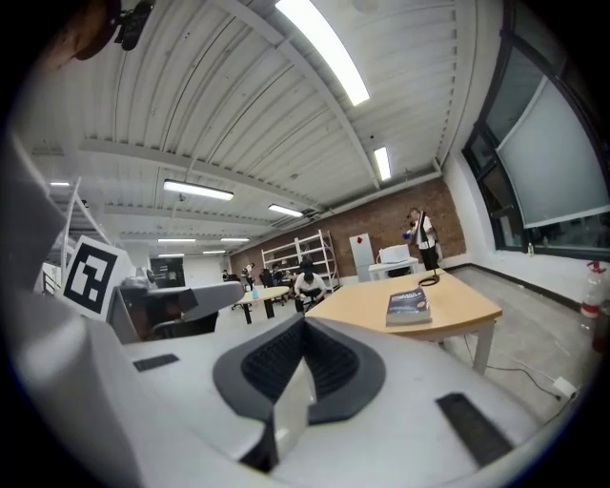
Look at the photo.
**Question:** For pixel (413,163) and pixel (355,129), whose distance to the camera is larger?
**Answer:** I think pixel (413,163).

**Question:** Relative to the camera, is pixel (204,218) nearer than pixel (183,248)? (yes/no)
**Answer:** Yes

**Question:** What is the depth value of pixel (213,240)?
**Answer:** The camera is 5.07 meters from pixel (213,240).

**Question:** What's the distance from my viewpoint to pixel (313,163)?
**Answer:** Looks like 2.49 meters.

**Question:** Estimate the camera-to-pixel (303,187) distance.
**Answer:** Around 3.32 meters.

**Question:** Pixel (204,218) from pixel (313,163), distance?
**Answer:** Close to 3.12 meters.

